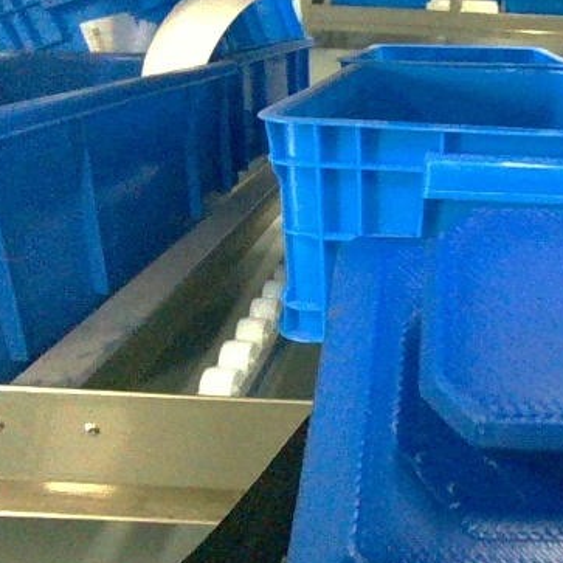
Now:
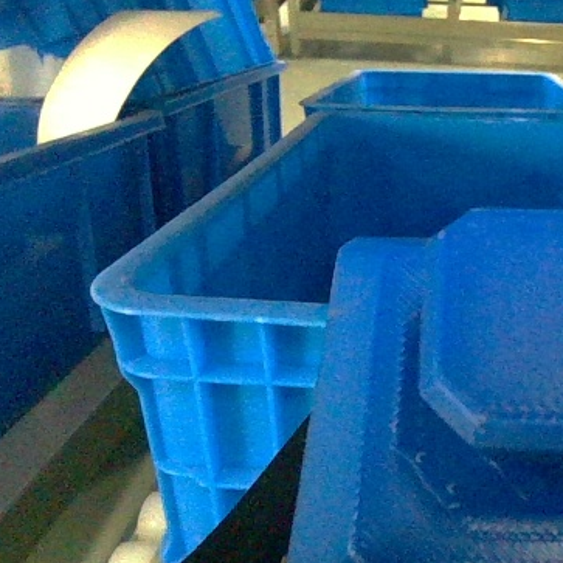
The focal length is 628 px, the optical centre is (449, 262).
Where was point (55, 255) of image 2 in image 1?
[173, 153]
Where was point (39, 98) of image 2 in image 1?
[137, 53]
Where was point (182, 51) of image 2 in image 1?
[243, 19]
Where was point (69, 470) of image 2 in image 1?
[200, 282]
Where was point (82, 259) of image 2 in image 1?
[187, 162]
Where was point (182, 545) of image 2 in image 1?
[295, 291]
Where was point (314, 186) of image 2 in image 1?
[353, 115]
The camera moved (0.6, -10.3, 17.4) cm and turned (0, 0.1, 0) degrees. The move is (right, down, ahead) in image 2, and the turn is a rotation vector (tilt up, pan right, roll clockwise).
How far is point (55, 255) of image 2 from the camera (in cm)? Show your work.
Same point in image 1: (173, 153)
Lens distortion: small
Without the rotation = (173, 153) rotated by (0, -0.1, 0) degrees = (172, 153)
Shift in x = 172 − 55 = 117 px
Pixels from centre = 172 − 449 = -277 px
Depth = (focal length × move right − pixels from centre × move ahead) ÷ shift = (628 × 0.6 − (-277) × 17.4) ÷ 117 = (376.8 − (-4819.8)) ÷ 117 = 5196.6 ÷ 117 = 44.4 cm
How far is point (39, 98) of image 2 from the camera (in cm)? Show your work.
Same point in image 1: (137, 53)
Lens distortion: small
Without the rotation = (137, 53) rotated by (0, -0.1, 0) degrees = (136, 53)
Shift in x = 136 − 39 = 97 px
Pixels from centre = 136 − 449 = -313 px
Depth = (focal length × move right − pixels from centre × move ahead) ÷ shift = (628 × 0.6 − (-313) × 17.4) ÷ 97 = (376.8 − (-5446.2)) ÷ 97 = 5823 ÷ 97 = 60.0 cm
